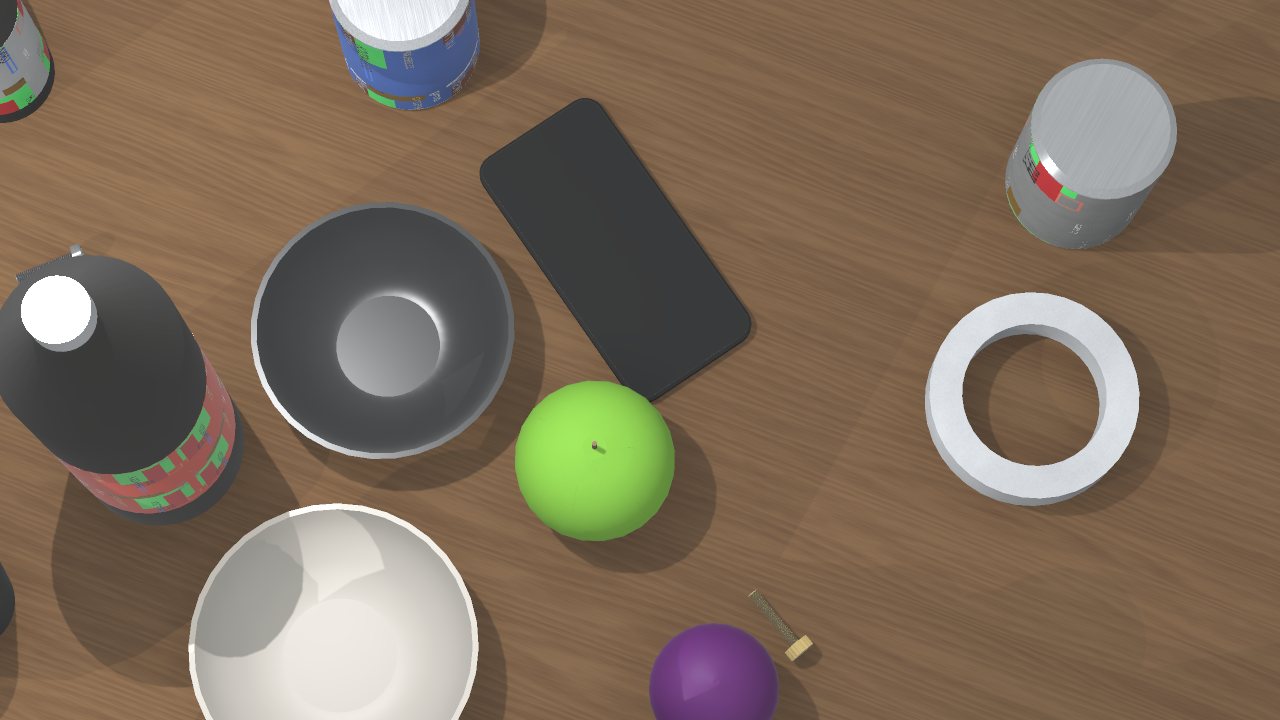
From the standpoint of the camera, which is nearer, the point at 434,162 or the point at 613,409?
the point at 613,409

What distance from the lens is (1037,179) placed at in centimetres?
154.3

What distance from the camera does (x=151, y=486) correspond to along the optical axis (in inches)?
58.10

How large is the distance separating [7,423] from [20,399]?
10.00 inches

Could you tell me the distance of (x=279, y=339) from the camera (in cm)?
158.1

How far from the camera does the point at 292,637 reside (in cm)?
156.7

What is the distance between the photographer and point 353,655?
156.6 cm

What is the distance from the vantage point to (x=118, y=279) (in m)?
1.35

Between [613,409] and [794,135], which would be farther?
[794,135]

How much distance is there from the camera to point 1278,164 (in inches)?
64.24

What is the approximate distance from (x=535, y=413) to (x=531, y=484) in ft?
0.12

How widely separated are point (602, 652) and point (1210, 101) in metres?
0.45

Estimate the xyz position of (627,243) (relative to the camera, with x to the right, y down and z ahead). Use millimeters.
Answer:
(-7, -62, 1610)

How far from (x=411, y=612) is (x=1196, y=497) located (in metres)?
0.42

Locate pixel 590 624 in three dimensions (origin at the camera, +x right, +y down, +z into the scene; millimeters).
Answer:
(-26, 138, 1575)

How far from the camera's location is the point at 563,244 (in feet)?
5.28
